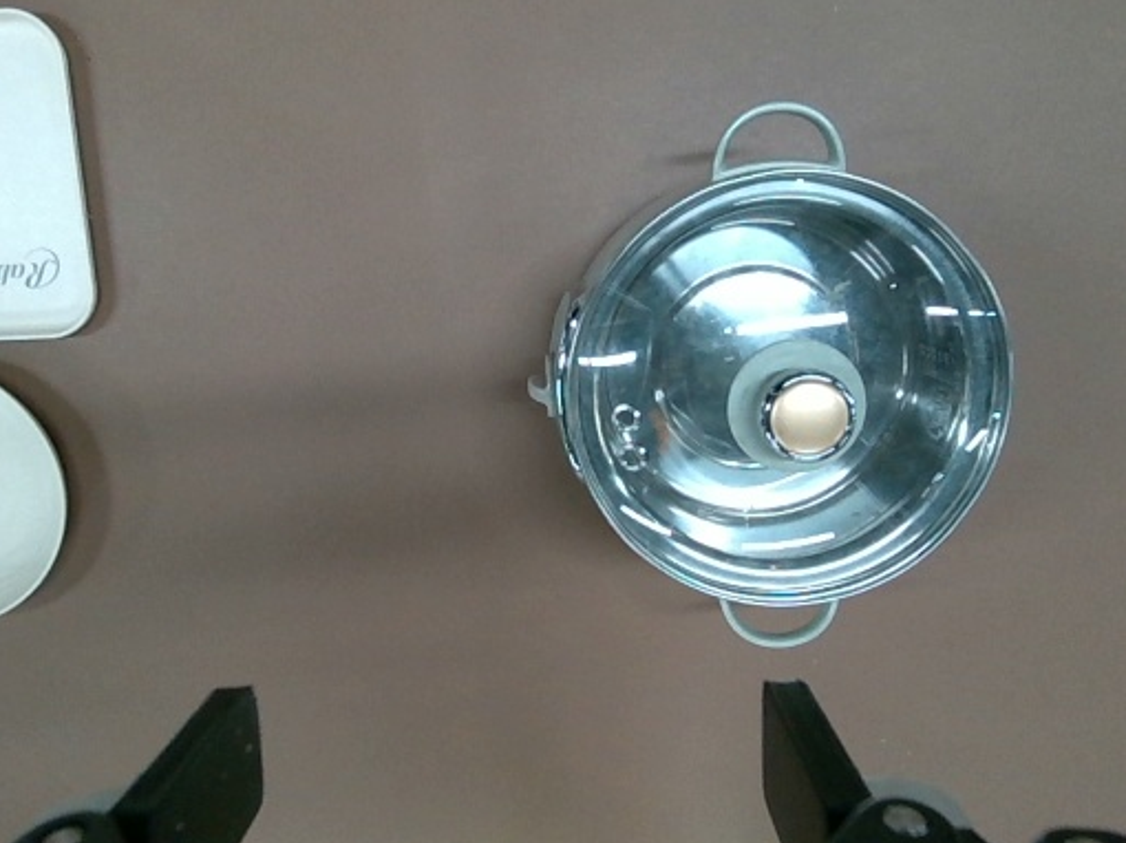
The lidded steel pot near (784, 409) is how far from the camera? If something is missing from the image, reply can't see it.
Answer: 41.5cm.
